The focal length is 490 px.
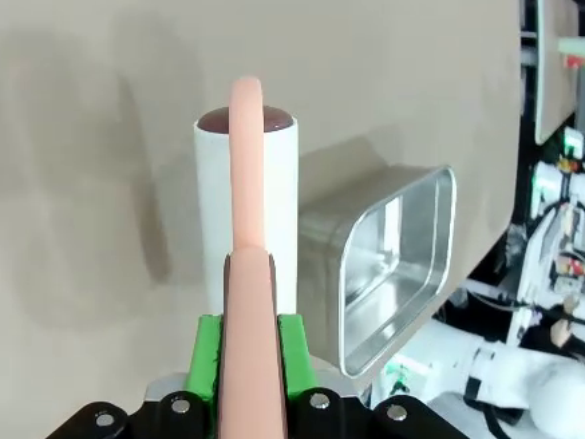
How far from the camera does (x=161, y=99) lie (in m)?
0.231

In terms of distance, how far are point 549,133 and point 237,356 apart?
1.922 metres

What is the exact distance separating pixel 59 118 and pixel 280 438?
163mm

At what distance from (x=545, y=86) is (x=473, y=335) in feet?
3.795

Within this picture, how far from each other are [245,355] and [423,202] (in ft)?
1.116

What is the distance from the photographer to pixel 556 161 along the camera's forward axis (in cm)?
187.8

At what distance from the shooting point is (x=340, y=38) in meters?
0.339

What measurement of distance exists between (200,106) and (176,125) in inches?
0.74

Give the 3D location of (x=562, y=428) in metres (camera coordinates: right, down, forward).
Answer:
(0.424, 0.319, 0.622)

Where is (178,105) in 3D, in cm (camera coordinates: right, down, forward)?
(-5.8, -5.9, 24.1)

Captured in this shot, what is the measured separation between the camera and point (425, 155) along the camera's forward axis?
490mm

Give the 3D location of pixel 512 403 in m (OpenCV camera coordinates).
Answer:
(0.389, 0.318, 0.750)

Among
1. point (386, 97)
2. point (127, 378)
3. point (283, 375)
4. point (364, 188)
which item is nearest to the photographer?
point (283, 375)

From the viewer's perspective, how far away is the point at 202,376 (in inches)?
4.70

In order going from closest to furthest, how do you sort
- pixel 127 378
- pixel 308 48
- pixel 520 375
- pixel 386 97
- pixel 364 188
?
pixel 127 378, pixel 308 48, pixel 364 188, pixel 386 97, pixel 520 375

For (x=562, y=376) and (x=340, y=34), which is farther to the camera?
(x=562, y=376)

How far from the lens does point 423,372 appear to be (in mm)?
821

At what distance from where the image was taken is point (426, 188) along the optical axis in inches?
16.74

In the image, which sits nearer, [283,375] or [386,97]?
[283,375]

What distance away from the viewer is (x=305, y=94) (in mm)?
319

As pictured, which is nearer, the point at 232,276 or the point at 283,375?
the point at 283,375

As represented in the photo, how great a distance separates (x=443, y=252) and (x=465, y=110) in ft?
0.717

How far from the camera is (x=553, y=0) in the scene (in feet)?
5.142
